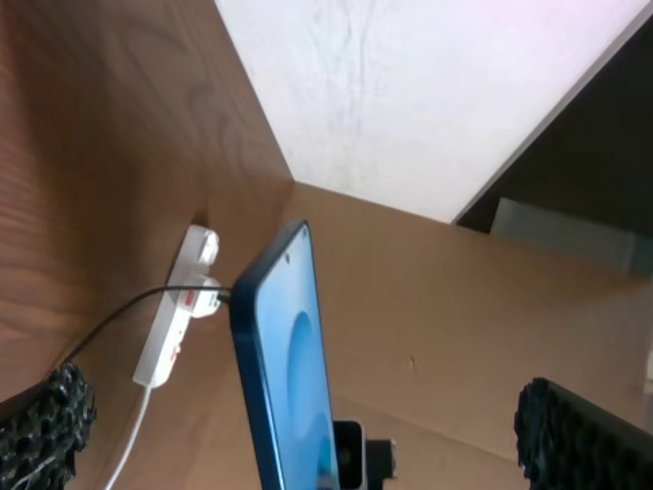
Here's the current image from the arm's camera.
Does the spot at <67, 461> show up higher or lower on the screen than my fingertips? Lower.
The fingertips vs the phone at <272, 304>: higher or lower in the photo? Lower.
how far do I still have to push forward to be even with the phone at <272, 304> 4.2 cm.
